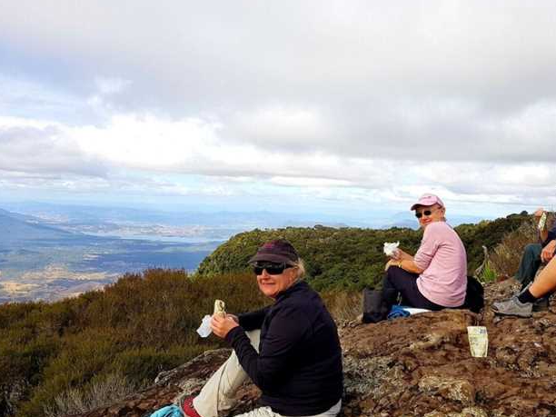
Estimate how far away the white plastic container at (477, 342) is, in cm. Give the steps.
Opposite edges: (476, 325), (479, 358)
True span ≈ 29.6 cm
Apparent span = √((479 − 476)² + (358 − 325)²) = 33 px
Focal length ≈ 460 px
Distance from the camera = focal length × true span ÷ apparent span = 460 × 29.6 ÷ 33 = 412.6 cm
